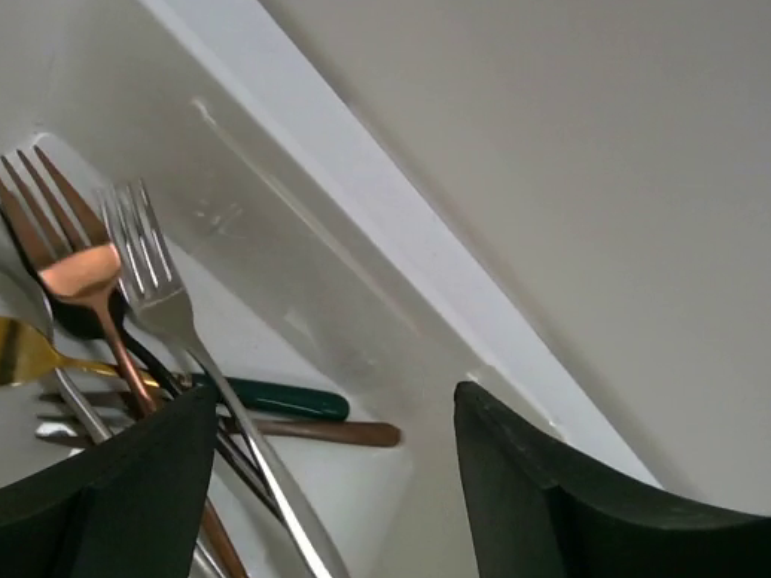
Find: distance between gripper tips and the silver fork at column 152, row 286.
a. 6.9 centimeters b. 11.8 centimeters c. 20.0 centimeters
b.
